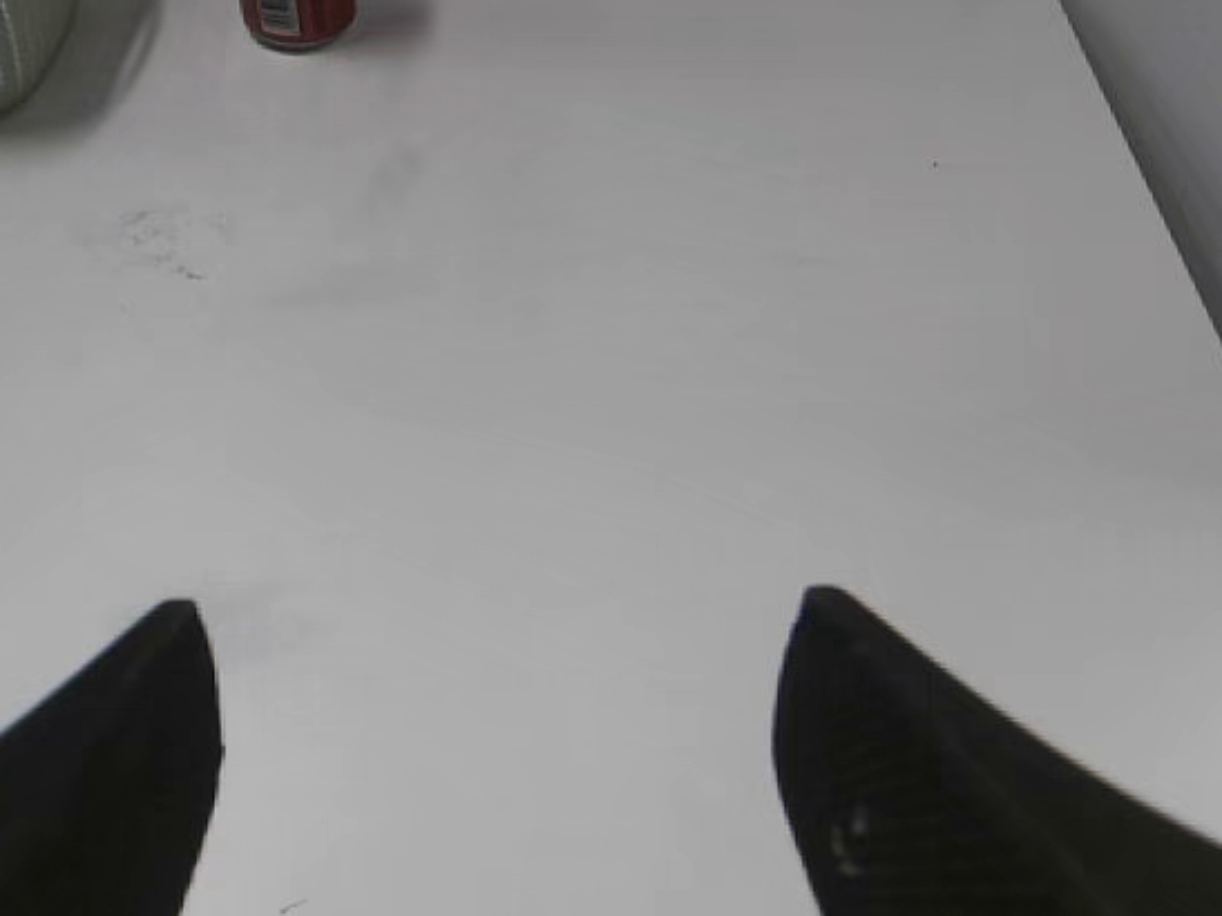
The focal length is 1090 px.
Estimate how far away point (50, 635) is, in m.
0.338
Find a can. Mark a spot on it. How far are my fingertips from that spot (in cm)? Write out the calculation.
Where the fingertips would meet: at (505, 685), depth ~ 12.1 cm
Can: at (296, 3), depth ~ 49.8 cm
Forward = object depth - fingertip depth = 49.8 - 12.1 = 37.7 cm
Right of the fingertips ~ -9.8 cm
Down from the fingertips ~ -23.0 cm
Straight-line distance = sqrt(forward**2 + right**2 + down**2) = sqrt(37.7**2 + (-9.8)**2 + (-23.0)**2) = 45.2 cm
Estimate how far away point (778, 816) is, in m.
0.307
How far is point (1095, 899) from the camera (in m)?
0.066
